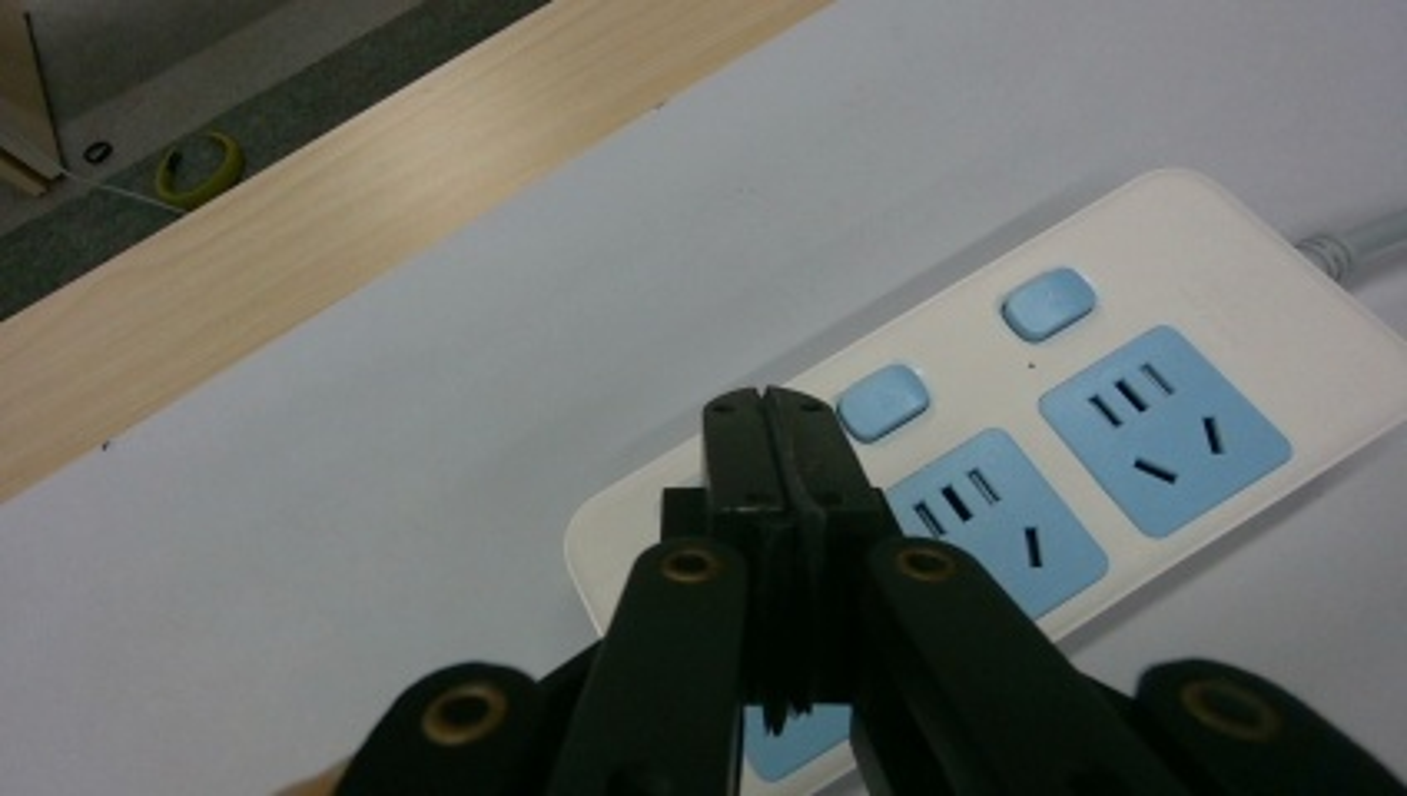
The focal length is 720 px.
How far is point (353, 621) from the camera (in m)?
0.183
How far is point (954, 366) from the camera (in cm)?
15.1
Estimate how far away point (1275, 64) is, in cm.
21.2
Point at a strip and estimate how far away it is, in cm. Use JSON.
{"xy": [1262, 313], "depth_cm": 14.6}
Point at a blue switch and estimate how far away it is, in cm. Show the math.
Position in the image: (884, 402)
Opposite edges: (868, 375), (897, 427)
Apparent span = √((897 − 868)² + (427 − 375)²) = 60 px
Physical span ≈ 1.2 cm
Depth = focal length × physical span / apparent span = 720 × 1.2 / 60 = 14.4 cm
